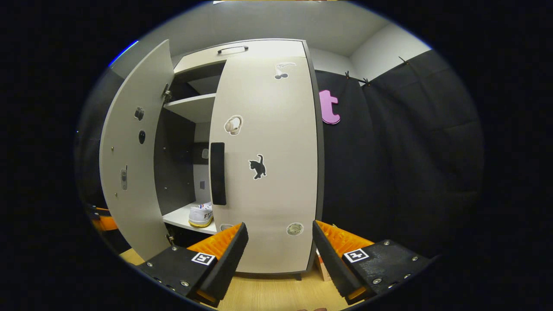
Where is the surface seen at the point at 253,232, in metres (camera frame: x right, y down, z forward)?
(-0.055, 0.196, 0.278)

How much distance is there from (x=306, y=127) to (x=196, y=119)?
1.800 feet

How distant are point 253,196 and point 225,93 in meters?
0.284

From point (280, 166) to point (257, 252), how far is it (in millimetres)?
265

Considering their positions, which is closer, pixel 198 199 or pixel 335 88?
pixel 198 199

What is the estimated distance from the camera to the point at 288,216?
289 mm

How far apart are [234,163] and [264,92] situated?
0.663ft

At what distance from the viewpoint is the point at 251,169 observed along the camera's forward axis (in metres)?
0.283

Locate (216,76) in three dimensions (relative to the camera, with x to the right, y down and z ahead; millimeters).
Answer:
(-263, -405, 455)

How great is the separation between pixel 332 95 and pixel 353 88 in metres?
0.272

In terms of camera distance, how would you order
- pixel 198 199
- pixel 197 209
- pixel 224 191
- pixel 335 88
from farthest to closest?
1. pixel 335 88
2. pixel 198 199
3. pixel 197 209
4. pixel 224 191

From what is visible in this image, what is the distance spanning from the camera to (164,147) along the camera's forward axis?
0.389 meters

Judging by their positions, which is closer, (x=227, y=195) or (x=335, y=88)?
(x=227, y=195)

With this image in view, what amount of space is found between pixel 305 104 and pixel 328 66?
1381mm

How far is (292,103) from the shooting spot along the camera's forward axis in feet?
0.994

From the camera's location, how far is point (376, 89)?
759mm

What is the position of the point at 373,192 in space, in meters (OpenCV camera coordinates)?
(0.680, 0.270, 0.783)

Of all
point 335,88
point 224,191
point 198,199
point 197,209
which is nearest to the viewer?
point 224,191

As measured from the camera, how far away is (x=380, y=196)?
2.348 feet

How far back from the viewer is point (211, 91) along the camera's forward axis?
23.21 inches

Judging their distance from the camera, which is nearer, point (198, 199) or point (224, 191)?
point (224, 191)

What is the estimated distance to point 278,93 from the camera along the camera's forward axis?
30.0cm

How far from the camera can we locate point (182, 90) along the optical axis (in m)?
0.441
